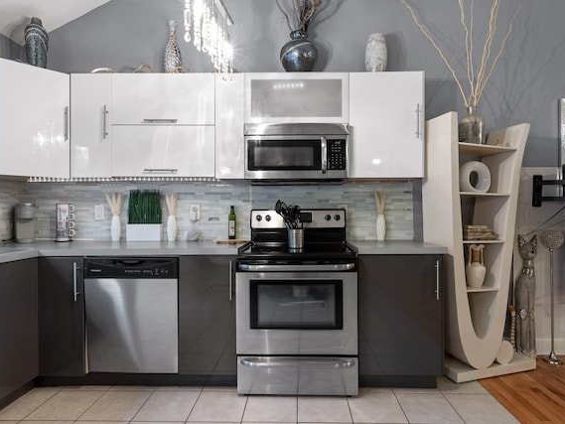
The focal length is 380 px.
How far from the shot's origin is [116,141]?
2723mm

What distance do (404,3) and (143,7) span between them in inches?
81.2

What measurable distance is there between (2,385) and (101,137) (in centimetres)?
161

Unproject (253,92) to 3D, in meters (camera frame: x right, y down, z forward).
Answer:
(-0.20, -0.83, 2.69)

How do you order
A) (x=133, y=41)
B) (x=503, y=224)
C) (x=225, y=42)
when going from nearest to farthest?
(x=225, y=42) < (x=503, y=224) < (x=133, y=41)

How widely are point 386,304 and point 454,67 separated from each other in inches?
77.3

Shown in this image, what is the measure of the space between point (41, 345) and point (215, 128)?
5.81ft

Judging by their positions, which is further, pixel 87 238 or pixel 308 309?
pixel 87 238

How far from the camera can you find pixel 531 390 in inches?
93.1

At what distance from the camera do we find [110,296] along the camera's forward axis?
7.96 feet

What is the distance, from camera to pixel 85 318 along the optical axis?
2.43m

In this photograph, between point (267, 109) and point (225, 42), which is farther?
point (267, 109)

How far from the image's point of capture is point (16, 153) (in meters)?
2.54

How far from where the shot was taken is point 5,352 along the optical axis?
2168mm

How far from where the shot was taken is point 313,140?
8.64 feet

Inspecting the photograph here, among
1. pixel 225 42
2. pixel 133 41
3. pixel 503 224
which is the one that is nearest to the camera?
pixel 225 42

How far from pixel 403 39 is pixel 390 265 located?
1.83 meters

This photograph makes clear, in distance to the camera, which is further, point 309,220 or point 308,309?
point 309,220

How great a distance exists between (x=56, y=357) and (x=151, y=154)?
143 centimetres

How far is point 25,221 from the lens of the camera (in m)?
2.90

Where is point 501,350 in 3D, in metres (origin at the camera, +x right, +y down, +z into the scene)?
(1.51, 0.95, 2.61)

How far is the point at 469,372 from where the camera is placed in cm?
250

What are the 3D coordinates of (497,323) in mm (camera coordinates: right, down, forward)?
(1456, 751, 2554)
